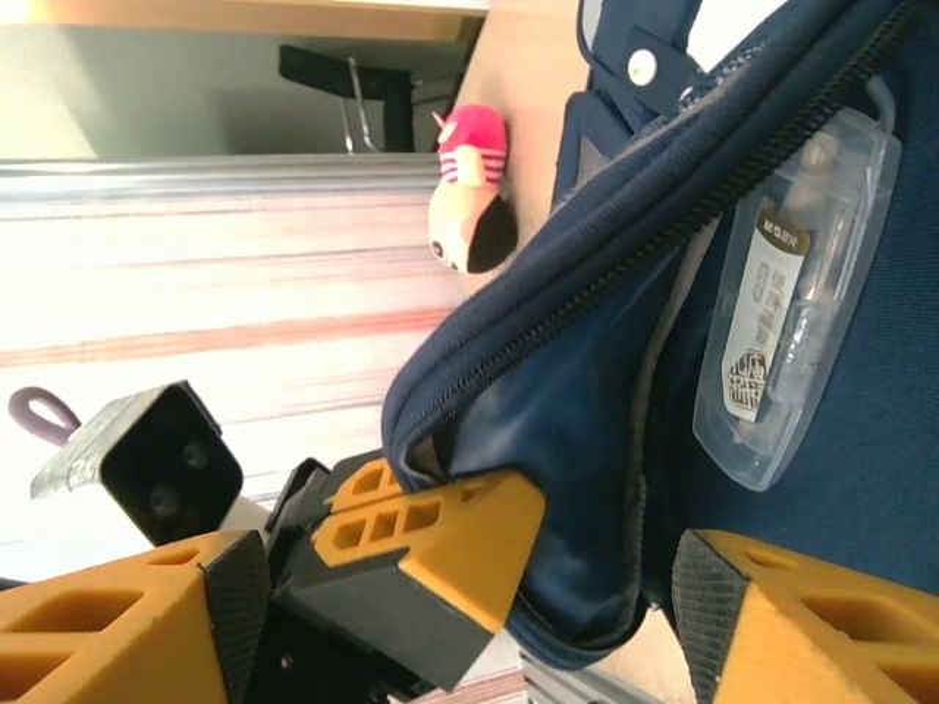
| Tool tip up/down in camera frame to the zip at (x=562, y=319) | up |
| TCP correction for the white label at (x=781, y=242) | right: 91 mm / up: 24 mm |
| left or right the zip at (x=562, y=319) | right |
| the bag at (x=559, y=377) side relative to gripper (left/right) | right |
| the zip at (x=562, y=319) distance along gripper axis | 42 mm |
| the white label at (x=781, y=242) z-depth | 169 mm |
